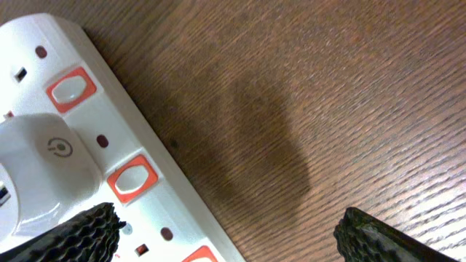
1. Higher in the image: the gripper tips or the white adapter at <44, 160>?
The white adapter at <44, 160>
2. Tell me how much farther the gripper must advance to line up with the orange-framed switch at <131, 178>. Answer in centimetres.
Approx. 2.2 cm
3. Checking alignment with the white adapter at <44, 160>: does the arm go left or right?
Left
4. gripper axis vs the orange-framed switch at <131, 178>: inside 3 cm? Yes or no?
No
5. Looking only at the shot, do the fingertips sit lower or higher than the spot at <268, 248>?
Higher
